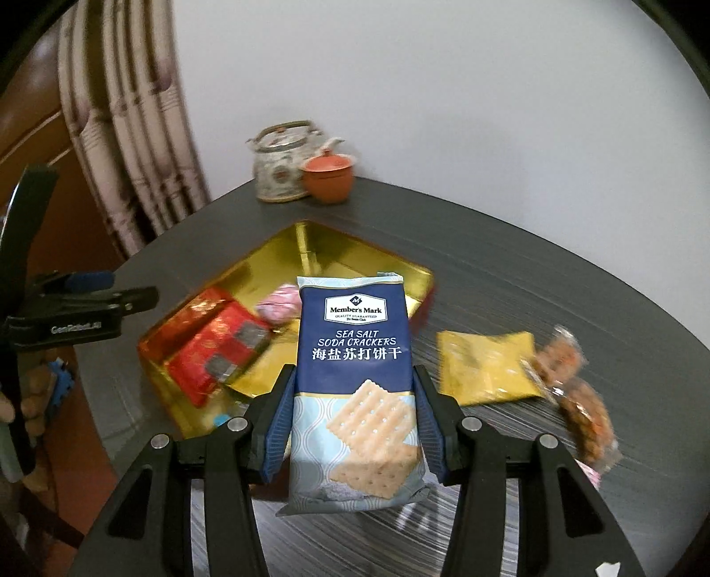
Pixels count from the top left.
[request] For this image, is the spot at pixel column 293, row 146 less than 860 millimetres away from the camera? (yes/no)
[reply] Yes
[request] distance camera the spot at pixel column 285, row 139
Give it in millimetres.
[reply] Depth: 404 millimetres.
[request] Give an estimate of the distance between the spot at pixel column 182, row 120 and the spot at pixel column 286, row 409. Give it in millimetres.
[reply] About 1085 millimetres apart.
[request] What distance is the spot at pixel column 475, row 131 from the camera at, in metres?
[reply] 0.329 metres from the camera.
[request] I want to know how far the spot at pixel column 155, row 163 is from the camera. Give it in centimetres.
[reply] Approximately 69.6 centimetres.
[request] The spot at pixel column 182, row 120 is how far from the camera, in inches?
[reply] Estimated at 26.8 inches.
